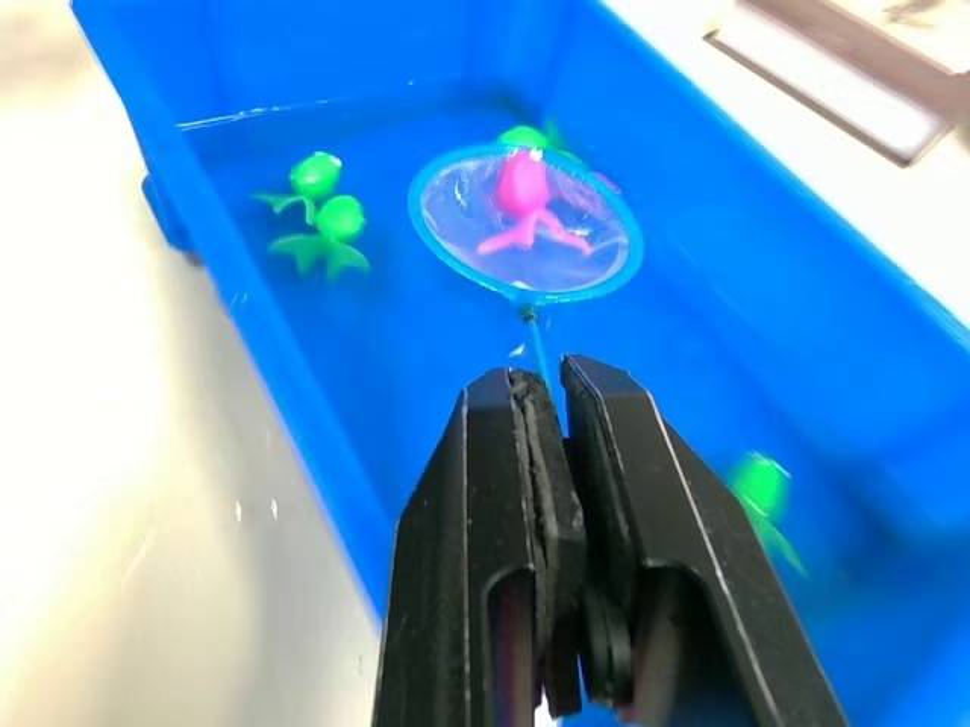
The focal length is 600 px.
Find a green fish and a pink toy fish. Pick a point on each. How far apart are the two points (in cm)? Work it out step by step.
Green fish: at (341, 220), depth ~ 21.3 cm
Pink toy fish: at (523, 196), depth ~ 20.7 cm
Gap in the image plane ~ 6.5 cm
Depth gap = 21.3 - 20.7 = 0.6 cm
Total distance = sqrt(gap in the image plane**2 + depth gap**2) = sqrt(6.5**2 + 0.6**2) = 6.5 cm
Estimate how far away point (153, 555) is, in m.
0.169
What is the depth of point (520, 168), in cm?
21.1
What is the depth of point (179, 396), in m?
0.196
